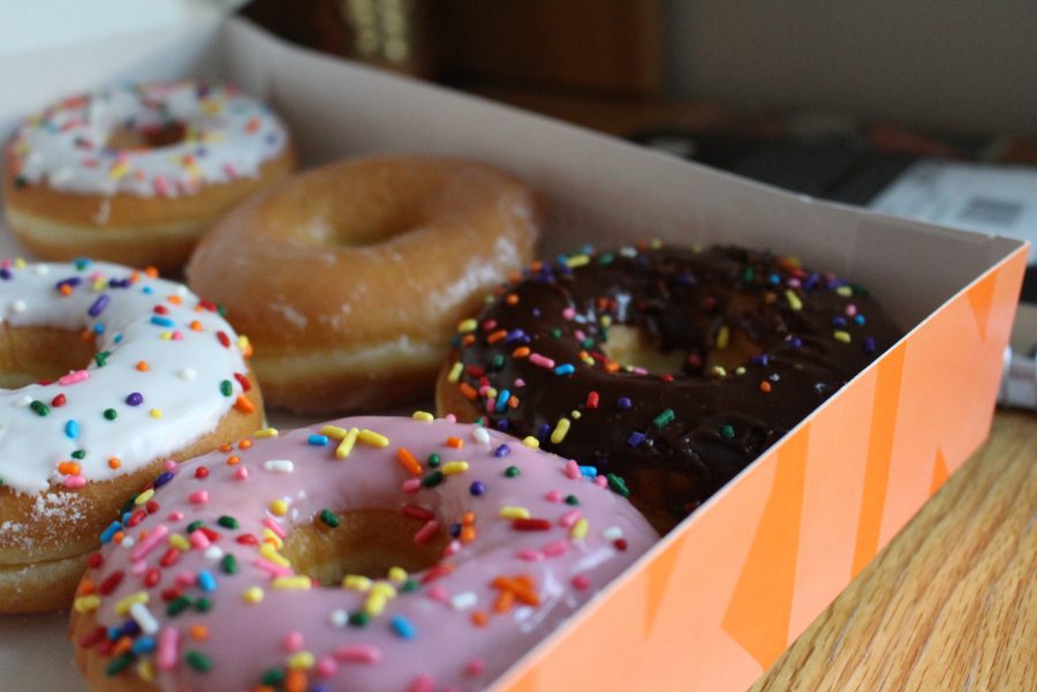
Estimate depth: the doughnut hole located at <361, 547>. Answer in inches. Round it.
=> 10
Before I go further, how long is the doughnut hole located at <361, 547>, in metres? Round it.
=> 0.03
